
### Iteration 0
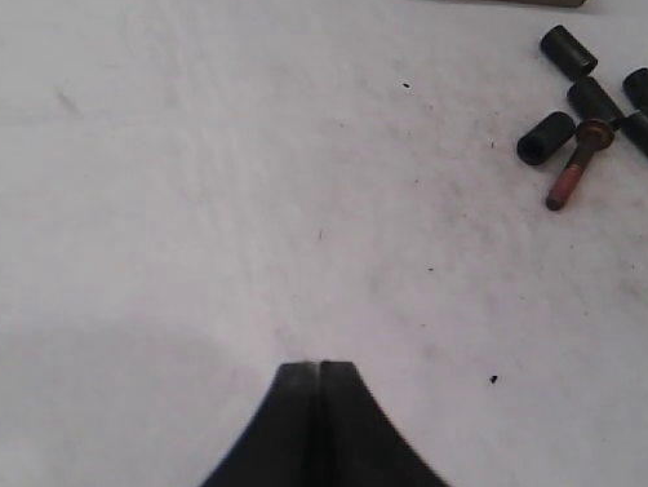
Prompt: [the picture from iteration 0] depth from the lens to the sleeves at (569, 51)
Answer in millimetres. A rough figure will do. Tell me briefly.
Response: 392 mm from the camera.

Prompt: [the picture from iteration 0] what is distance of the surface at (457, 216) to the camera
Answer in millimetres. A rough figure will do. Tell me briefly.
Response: Roughly 302 mm.


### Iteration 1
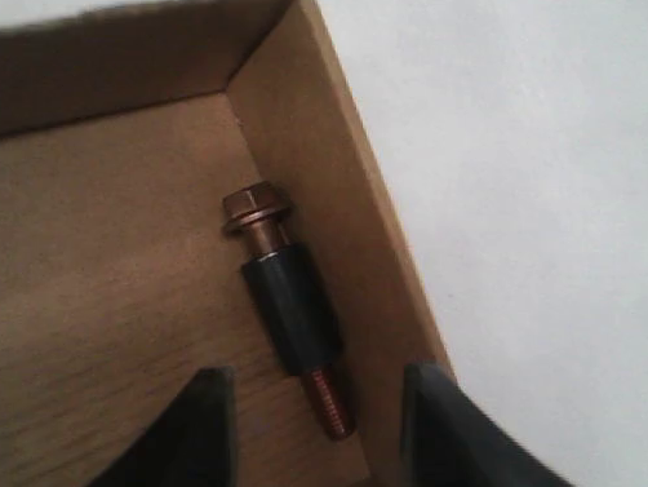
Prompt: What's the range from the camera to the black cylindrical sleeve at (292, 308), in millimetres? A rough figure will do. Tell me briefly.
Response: Maybe 171 mm.

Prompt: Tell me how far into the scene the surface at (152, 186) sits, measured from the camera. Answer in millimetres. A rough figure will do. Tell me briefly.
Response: Looks like 174 mm.

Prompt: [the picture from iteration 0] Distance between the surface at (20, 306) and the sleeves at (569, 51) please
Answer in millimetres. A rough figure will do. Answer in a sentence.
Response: It comes to 338 mm.


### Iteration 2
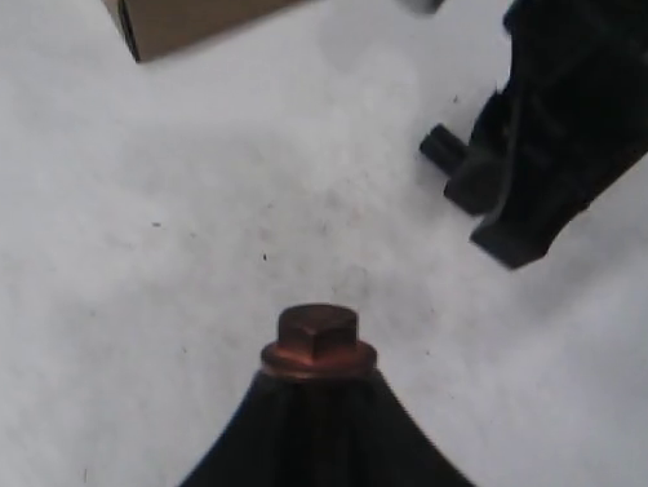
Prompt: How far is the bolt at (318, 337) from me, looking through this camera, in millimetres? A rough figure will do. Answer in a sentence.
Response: It's roughly 104 mm from the lens.

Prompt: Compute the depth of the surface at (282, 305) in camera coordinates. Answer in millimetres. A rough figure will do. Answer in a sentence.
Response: I'd say 327 mm.

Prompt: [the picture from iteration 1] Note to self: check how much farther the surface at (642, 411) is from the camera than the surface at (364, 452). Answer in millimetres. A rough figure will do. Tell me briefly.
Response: 45 mm.

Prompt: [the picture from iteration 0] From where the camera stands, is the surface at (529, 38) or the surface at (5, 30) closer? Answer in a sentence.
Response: The surface at (5, 30) sits closer.

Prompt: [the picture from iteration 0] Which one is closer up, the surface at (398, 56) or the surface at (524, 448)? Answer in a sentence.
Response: That would be the surface at (524, 448).

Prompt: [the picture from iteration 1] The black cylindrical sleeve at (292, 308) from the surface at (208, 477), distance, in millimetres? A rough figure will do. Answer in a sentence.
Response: That's roughly 80 mm.

